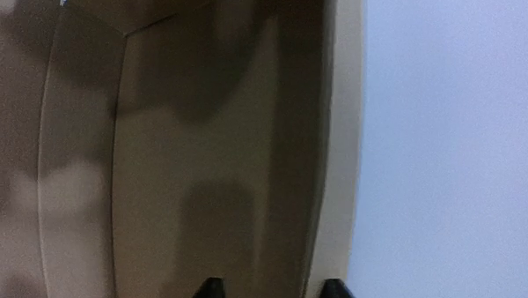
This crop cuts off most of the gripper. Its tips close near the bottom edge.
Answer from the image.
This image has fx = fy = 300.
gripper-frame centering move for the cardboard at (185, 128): left by 50 millimeters, up by 21 millimeters
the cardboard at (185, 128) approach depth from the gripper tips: 88 millimeters
